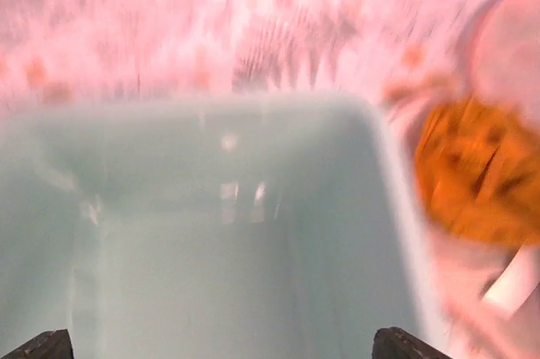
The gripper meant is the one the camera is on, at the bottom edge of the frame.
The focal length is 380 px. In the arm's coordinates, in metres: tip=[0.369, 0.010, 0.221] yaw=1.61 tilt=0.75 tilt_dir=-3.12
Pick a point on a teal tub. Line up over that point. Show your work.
Teal tub: pixel (191, 116)
Going straight down, the gripper lands at: (219, 339)
Error right in the picture ≈ -0.013 m
Error up in the picture ≈ 0.117 m
Picture right, in the arm's axes = (cos(yaw), sin(yaw)) = (cos(1.61), sin(1.61)) = (-0.039, 0.999)
Picture up, in the arm's axes = (-sin(yaw), cos(yaw)) = (-0.999, -0.039)
Move = error right × picture right + error up × picture up = -0.013 × (-0.039, 0.999) + 0.117 × (-0.999, -0.039) = (-0.116, -0.018) m
Goal = tip + move = (0.369, 0.010) + (-0.116, -0.018) = (0.253, -0.008) m
Length of the move = √((-0.116)² + (-0.018)²) = 0.117 m
Lined up to begin with (within 0.02 m)? 0.117 ≥ 0.02, so no
